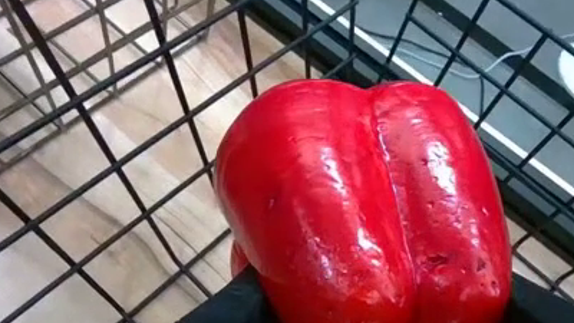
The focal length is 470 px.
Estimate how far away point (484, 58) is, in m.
1.44
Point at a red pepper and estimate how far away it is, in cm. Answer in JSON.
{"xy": [358, 191], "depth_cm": 9.0}
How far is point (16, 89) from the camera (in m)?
0.22
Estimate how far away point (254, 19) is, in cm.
26.4
